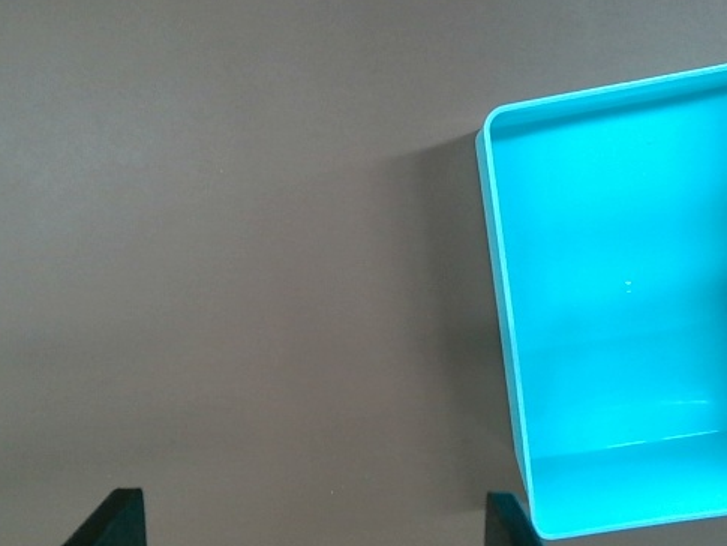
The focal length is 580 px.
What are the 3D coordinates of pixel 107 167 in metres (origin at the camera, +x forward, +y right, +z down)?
(0.491, -0.218, -0.089)

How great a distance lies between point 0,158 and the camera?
0.492 meters

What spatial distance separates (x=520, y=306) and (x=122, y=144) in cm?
36.5

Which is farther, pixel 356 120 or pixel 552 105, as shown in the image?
pixel 356 120

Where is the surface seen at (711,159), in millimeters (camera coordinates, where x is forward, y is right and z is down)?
(474, 283, -92)

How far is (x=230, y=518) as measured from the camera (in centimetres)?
54.8

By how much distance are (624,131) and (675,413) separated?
25.3cm

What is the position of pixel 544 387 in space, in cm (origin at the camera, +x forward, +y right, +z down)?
(51.5, 16.2, 10.3)

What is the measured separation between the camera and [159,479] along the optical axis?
543 mm

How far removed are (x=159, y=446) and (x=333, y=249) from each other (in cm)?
25.0

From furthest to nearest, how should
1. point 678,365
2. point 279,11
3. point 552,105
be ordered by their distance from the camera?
point 678,365, point 279,11, point 552,105

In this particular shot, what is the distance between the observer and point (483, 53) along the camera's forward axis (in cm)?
46.6

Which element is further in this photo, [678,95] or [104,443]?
[104,443]

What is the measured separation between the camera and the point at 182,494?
545mm

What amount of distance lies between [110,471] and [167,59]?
14.93 inches

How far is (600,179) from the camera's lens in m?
0.479

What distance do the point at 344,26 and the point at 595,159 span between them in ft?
0.754

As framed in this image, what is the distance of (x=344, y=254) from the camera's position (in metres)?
0.499

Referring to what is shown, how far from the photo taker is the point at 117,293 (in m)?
0.511

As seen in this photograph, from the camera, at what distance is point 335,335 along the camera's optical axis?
0.512 metres

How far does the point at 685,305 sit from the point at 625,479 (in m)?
0.157

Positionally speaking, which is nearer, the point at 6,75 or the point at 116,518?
the point at 116,518

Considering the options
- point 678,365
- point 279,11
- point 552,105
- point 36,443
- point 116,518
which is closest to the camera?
point 116,518
